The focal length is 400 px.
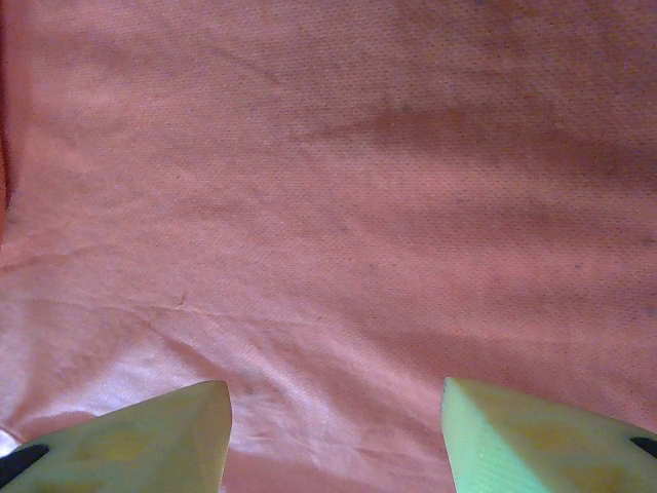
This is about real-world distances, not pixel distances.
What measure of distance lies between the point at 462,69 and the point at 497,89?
12mm

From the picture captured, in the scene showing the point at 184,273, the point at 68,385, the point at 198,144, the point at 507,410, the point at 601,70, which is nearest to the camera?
the point at 507,410

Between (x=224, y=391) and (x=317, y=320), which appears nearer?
(x=224, y=391)

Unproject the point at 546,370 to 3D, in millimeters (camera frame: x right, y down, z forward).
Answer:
(76, 44, 141)

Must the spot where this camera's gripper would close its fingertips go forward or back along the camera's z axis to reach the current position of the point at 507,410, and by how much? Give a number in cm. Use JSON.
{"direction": "back", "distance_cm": 2.1}

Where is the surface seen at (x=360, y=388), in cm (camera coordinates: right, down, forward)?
(1.2, 6.0, 16.9)

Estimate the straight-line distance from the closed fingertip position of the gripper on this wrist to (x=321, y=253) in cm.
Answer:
6.7

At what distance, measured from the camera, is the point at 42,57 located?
0.518 ft

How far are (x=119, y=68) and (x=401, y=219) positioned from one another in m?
0.12

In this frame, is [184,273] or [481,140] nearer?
[481,140]

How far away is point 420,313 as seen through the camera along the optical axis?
5.81 inches

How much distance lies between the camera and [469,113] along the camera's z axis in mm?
119

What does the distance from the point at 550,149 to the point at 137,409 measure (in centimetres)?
12.3

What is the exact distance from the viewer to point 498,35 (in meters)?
0.11

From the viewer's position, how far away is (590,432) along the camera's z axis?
6.5 centimetres

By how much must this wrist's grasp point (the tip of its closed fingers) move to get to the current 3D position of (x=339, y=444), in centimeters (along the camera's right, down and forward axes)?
(0.2, 5.6, 9.1)

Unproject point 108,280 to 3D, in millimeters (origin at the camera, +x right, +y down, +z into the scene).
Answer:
(-108, 17, 193)

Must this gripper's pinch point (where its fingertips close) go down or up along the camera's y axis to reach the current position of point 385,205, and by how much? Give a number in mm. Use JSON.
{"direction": "up", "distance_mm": 49}

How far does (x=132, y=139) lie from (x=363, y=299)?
111 millimetres

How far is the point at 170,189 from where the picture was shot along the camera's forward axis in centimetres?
16.2

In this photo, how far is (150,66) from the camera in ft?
0.47

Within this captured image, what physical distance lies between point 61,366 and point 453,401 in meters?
0.24

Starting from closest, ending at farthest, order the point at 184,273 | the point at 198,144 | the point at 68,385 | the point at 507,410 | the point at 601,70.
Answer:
the point at 507,410 → the point at 601,70 → the point at 198,144 → the point at 184,273 → the point at 68,385

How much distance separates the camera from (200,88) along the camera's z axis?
0.466ft

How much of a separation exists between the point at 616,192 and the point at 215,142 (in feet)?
0.43

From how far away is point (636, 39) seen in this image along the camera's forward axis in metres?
0.10
